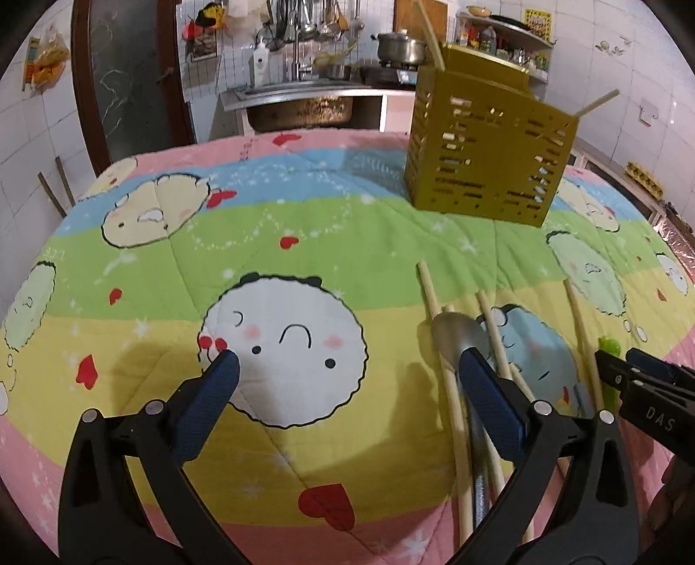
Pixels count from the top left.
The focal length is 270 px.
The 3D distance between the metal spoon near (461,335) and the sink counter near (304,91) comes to 95.8 centimetres.
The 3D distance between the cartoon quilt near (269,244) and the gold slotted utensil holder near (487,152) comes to 19.4 centimetres.
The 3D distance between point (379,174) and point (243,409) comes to 24.7 centimetres.
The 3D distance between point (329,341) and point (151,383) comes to 10.7 centimetres.
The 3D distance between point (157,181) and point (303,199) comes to 21.4 centimetres.
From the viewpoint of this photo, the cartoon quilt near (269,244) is 19.2 centimetres away.
